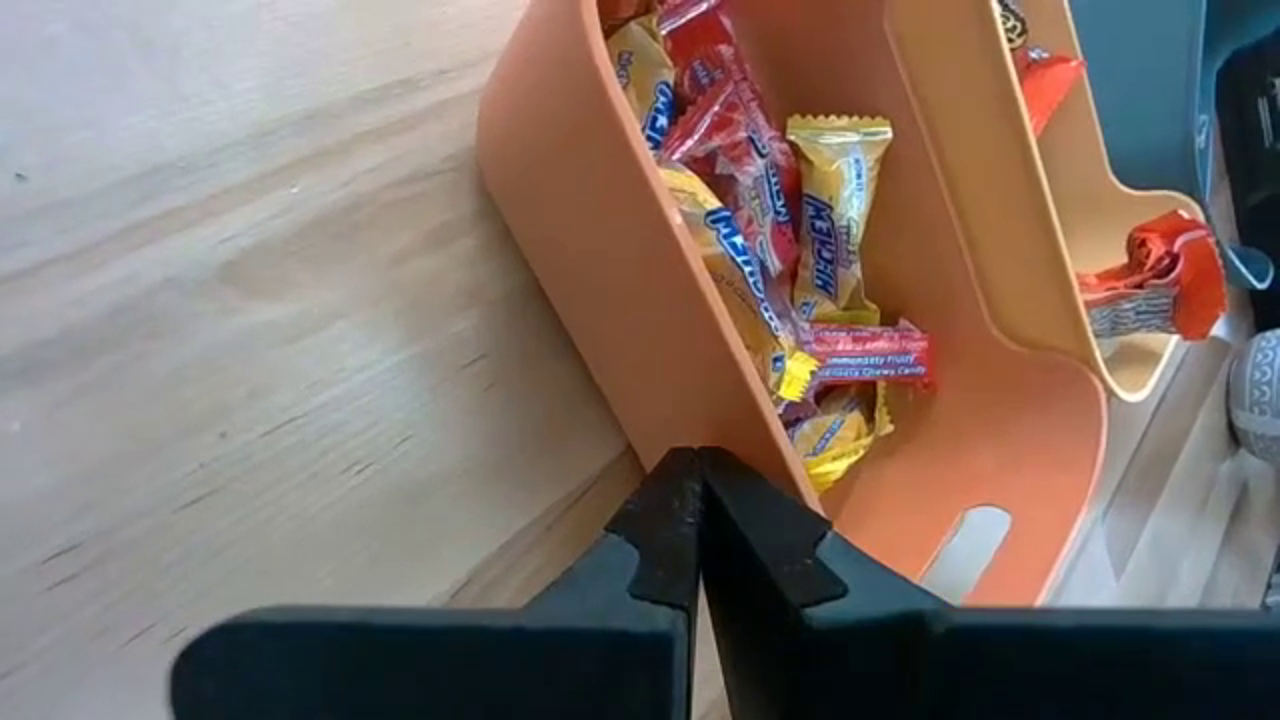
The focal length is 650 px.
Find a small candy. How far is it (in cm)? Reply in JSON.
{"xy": [843, 143], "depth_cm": 14.7}
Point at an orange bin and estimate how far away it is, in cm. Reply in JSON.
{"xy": [993, 443], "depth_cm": 16.7}
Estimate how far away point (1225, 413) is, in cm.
41.4
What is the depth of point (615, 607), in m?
0.058
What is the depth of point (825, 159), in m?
0.147
